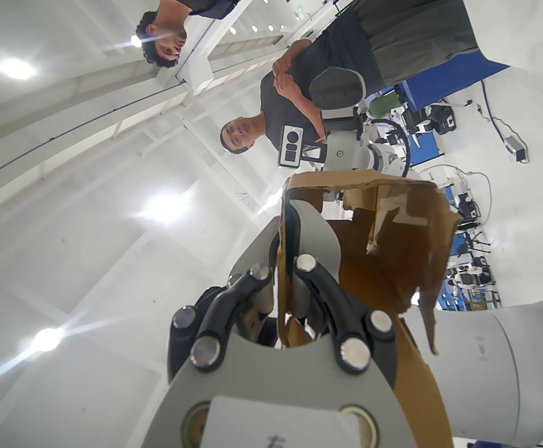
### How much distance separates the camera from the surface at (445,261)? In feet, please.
0.4 feet.

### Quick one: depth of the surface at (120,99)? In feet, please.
11.1 feet.

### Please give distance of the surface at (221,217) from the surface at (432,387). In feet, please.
13.9 feet.

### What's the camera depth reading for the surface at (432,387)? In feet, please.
0.4 feet.

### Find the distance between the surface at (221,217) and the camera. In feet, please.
13.6 feet.

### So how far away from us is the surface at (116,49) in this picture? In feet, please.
9.5 feet.

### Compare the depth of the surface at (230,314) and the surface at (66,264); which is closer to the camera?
The surface at (230,314).

